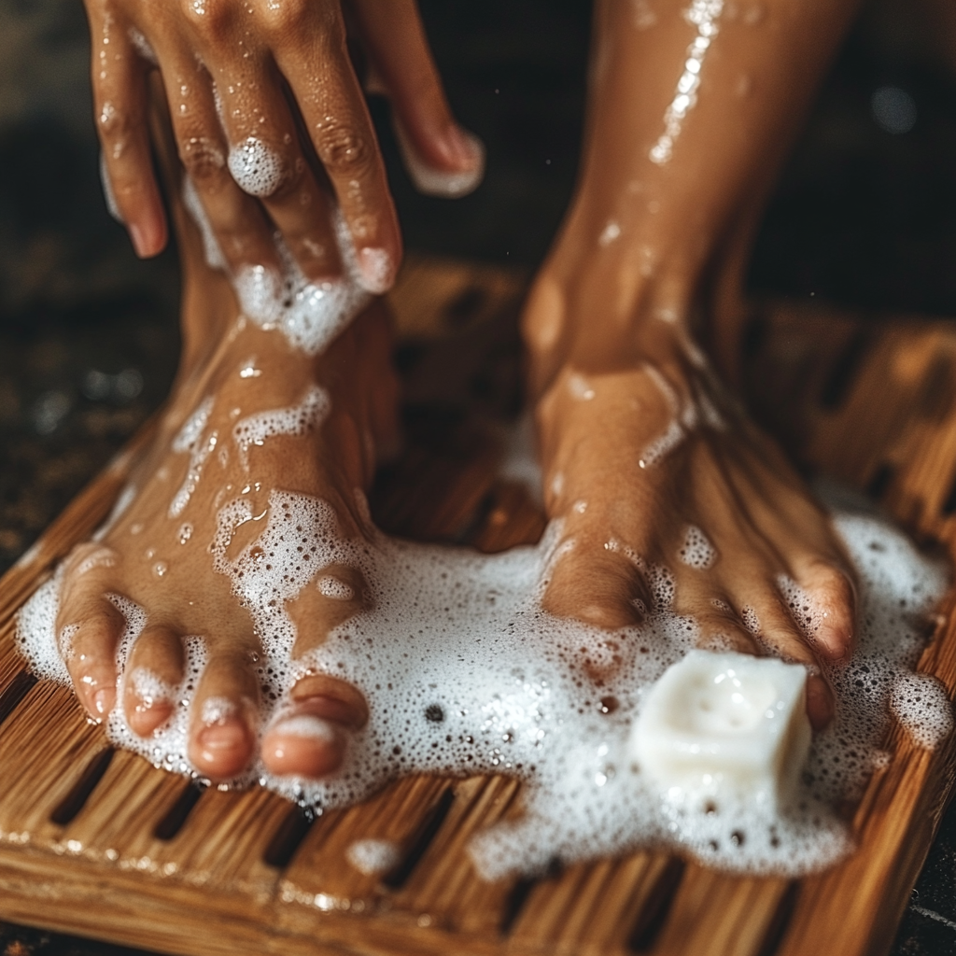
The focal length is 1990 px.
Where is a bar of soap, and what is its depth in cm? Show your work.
Position in the image: (724, 726)
Opposite edges: (633, 728), (808, 724)
Span in pixels = √((808 - 633)² + (728 - 724)²) = 175 px
True span ≈ 5.5 cm
Depth = focal length × true span / span in pixels = 1990 × 5.5 / 175 = 62.5 cm
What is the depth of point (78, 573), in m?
0.707
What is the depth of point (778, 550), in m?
0.718
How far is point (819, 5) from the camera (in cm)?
77.3
